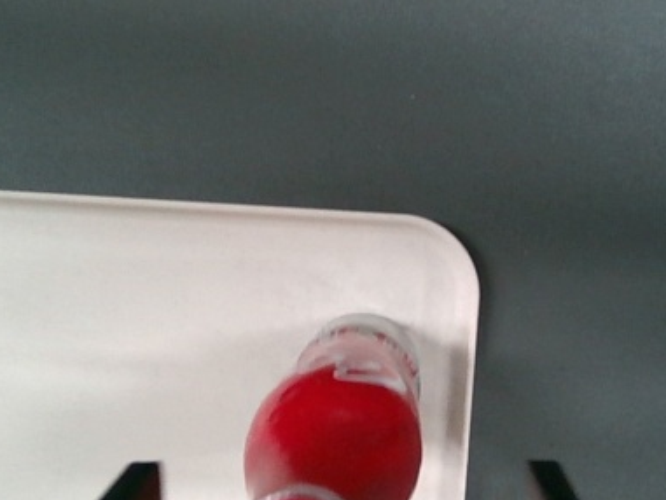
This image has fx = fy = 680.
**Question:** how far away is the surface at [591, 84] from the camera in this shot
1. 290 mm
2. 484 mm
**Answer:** 1. 290 mm

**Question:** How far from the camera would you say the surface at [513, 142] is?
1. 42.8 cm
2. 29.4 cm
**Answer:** 2. 29.4 cm

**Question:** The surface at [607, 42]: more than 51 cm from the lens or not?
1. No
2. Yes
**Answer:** 1. No

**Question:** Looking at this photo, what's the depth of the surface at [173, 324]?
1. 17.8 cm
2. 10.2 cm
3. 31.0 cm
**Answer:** 3. 31.0 cm

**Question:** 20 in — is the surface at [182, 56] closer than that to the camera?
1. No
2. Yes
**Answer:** 2. Yes

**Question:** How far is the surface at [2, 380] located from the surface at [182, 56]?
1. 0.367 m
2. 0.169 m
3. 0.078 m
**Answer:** 2. 0.169 m

